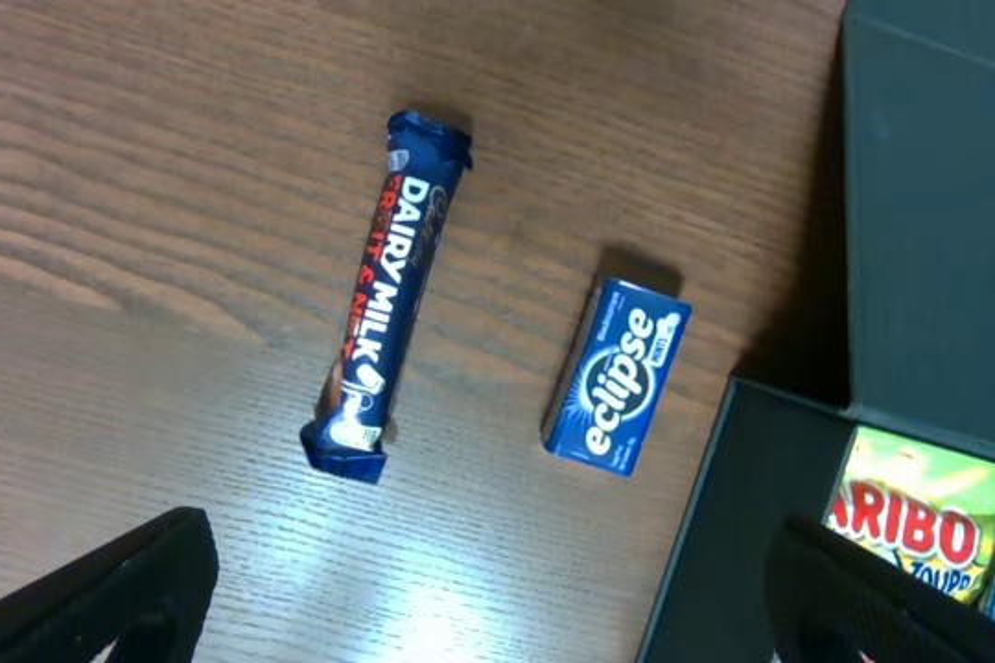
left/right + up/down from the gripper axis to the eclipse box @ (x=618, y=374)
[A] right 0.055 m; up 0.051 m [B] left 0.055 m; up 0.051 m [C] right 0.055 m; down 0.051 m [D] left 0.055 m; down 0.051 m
[C]
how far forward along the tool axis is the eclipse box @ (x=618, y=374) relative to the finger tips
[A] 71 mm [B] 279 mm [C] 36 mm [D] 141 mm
[D]
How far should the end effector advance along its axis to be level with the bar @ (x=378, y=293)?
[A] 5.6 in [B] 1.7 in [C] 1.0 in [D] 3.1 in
[A]
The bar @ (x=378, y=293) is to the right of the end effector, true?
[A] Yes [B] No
[B]
